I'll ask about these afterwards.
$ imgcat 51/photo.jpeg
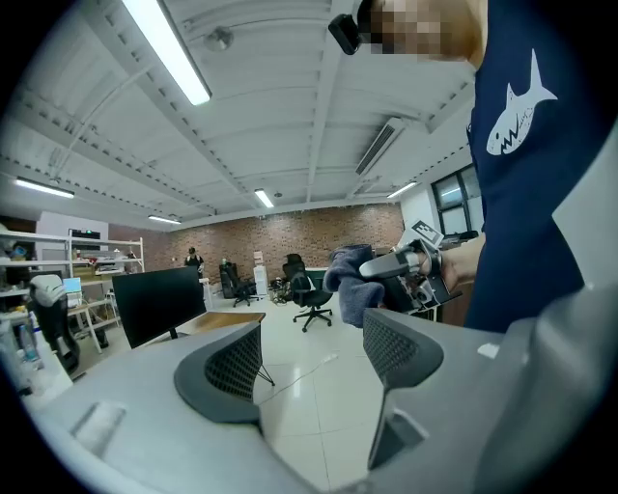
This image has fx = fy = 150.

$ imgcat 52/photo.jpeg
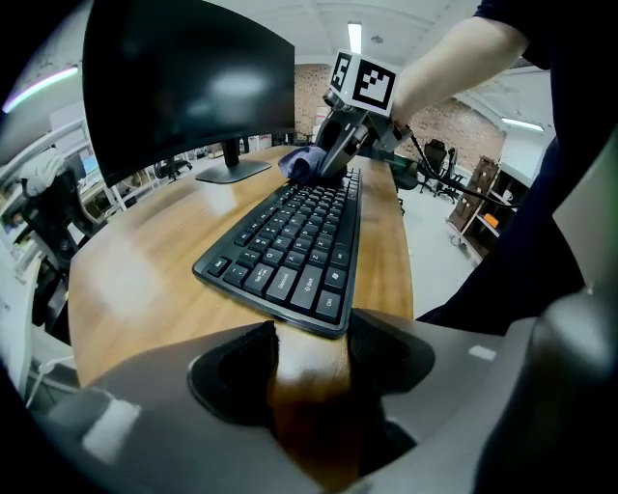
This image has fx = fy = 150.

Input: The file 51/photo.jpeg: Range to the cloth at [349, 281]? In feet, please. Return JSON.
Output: {"answer_ft": 0.7}
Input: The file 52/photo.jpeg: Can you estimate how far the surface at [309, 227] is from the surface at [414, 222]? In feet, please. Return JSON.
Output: {"answer_ft": 6.8}
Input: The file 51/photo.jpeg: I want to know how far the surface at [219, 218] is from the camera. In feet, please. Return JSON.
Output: {"answer_ft": 15.0}
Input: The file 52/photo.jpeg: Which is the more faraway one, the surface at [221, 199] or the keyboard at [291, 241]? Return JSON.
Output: {"answer": "surface at [221, 199]"}
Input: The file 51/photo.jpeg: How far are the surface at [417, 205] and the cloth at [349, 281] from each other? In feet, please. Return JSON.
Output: {"answer_ft": 18.0}
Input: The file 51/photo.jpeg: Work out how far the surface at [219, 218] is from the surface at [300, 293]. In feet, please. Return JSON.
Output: {"answer_ft": 13.9}
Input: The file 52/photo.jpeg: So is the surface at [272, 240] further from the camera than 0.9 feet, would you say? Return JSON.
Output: {"answer": false}
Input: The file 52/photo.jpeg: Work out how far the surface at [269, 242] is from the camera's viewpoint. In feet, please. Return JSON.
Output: {"answer_ft": 0.5}
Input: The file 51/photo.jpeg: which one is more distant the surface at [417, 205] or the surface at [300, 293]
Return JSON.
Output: {"answer": "surface at [417, 205]"}
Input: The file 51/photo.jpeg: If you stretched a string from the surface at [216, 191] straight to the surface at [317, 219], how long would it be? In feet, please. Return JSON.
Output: {"answer_ft": 10.3}
